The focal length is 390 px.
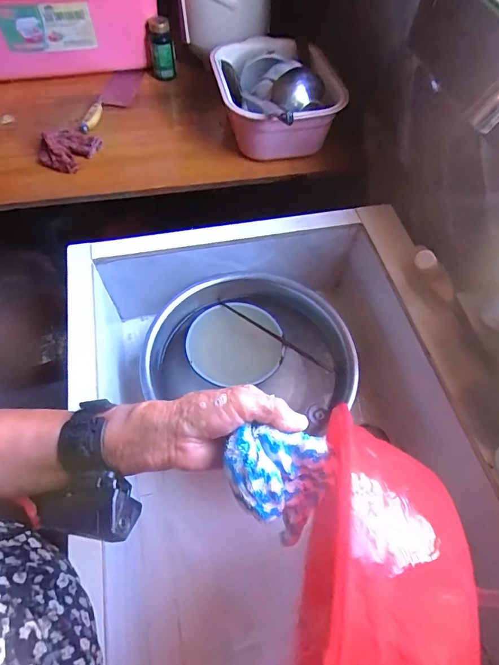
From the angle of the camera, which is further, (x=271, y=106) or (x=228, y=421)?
(x=271, y=106)

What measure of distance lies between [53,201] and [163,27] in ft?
1.53

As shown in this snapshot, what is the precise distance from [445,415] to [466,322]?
37.4cm

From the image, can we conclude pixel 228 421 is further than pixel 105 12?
No

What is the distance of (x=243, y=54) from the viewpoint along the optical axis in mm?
787

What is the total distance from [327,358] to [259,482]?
432mm

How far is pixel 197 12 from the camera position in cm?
81.0

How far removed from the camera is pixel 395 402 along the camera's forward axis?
89.2cm

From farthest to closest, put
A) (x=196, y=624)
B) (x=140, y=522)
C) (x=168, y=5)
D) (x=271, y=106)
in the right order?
(x=168, y=5) > (x=271, y=106) > (x=140, y=522) > (x=196, y=624)

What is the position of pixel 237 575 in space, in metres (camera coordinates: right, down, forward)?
(-0.017, 0.347, 0.557)

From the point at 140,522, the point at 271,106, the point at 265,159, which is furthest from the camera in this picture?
the point at 265,159

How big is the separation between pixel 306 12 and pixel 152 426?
1.20 metres

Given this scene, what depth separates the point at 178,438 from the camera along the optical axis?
298 millimetres

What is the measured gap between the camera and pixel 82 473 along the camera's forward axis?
1.002 ft

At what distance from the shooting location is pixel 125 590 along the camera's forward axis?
22.64 inches

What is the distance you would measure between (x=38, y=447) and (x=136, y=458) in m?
0.07

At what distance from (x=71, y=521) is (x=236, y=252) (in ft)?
1.60

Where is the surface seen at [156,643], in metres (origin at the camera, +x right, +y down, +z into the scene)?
(-0.125, 0.420, 0.527)

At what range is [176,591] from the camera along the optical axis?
1.846 ft

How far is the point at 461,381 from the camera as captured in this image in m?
0.55

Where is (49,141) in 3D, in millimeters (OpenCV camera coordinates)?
(-379, -361, 739)

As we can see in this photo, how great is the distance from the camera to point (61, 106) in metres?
0.84

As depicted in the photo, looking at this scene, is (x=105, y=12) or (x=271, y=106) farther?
(x=105, y=12)
